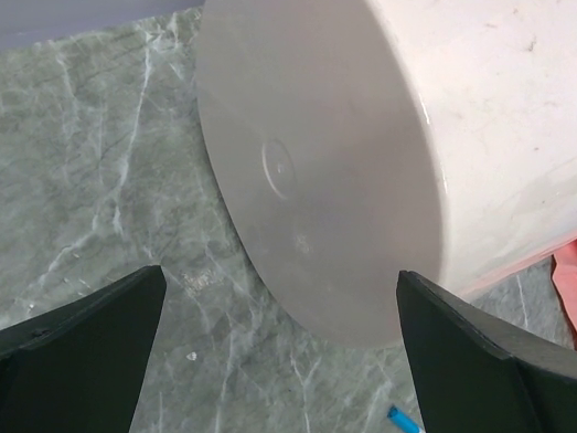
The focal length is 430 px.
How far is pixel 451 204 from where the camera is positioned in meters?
0.154

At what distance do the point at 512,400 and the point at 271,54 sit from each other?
7.33 inches

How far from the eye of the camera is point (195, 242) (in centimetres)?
35.6

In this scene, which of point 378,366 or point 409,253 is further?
point 378,366

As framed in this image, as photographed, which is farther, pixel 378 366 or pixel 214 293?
pixel 378 366

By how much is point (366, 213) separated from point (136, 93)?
9.96 inches

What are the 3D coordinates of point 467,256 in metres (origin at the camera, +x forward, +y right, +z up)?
(0.165, 0.069, -0.016)

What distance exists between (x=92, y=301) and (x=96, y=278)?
9.23 inches

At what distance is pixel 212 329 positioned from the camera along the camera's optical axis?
1.136 feet

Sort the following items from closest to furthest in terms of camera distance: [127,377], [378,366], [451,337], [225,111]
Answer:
[451,337] < [127,377] < [225,111] < [378,366]

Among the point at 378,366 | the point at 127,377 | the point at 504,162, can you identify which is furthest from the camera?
the point at 378,366

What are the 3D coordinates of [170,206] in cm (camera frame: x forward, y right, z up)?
(35.4, -9.6, 0.8)

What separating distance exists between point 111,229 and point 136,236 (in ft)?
0.061

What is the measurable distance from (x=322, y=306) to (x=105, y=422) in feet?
0.599

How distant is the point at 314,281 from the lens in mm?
270

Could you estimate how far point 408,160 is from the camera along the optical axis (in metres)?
0.162

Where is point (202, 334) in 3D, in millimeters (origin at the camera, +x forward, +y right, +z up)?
(342, -68, -94)

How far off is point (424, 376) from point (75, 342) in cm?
8.8

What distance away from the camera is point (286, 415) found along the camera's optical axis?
35.5 centimetres

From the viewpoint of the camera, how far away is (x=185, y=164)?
36.7 centimetres

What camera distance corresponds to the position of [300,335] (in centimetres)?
37.5

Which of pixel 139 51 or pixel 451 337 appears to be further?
pixel 139 51

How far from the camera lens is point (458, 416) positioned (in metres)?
0.092
